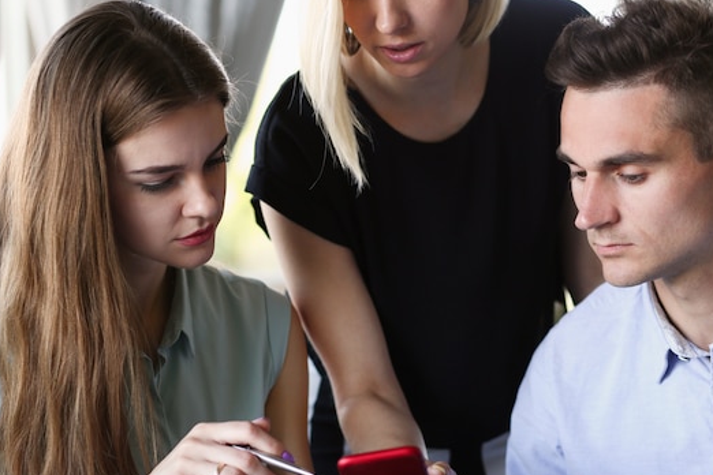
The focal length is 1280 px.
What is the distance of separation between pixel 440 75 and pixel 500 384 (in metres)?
0.54

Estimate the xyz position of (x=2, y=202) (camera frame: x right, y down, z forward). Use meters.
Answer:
(-0.50, -0.05, 1.82)

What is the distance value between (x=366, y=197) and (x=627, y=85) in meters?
0.52

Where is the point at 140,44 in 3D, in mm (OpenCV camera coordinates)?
(-306, -273, 1814)

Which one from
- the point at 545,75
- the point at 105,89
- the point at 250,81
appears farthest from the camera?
the point at 250,81

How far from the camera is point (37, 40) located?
11.8 ft

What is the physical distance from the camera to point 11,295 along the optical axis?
177 centimetres

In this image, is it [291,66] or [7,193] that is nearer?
[7,193]

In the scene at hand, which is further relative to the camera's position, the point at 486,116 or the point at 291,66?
the point at 291,66

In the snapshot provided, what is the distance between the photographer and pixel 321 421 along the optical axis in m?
2.27

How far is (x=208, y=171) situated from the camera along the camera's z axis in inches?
71.6

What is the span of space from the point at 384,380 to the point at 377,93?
472mm

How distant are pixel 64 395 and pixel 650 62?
0.93 meters

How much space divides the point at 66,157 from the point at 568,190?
88 centimetres

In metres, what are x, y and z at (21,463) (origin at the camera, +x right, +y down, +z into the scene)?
(-0.45, 0.31, 1.73)

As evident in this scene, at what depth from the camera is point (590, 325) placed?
191 cm

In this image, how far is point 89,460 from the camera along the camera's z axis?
1.76m

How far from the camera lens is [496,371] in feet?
7.23

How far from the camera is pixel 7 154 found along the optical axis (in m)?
1.81

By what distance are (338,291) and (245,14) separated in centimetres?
165

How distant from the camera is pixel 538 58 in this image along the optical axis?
7.13ft

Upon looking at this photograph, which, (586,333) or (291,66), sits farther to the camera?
(291,66)

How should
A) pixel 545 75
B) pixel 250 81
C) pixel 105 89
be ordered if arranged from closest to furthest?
pixel 105 89 < pixel 545 75 < pixel 250 81
